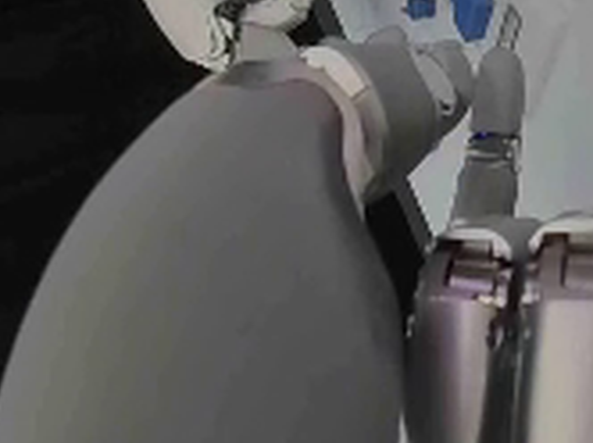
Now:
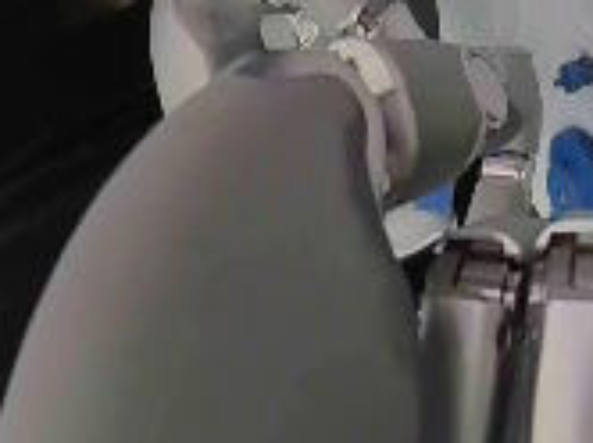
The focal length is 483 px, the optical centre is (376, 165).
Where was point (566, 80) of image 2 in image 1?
[412, 10]
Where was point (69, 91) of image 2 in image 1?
out of view
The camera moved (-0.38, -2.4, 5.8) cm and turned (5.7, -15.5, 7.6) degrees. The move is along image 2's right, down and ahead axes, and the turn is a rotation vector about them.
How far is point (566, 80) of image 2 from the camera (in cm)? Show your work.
Same point in image 1: (412, 10)
Lens distortion: too large to triangulate
Estimated depth ≈ 23.1 cm
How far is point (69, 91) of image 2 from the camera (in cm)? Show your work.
Same point in image 1: out of view, so can't triangulate
Estimated depth ≈ 113.2 cm
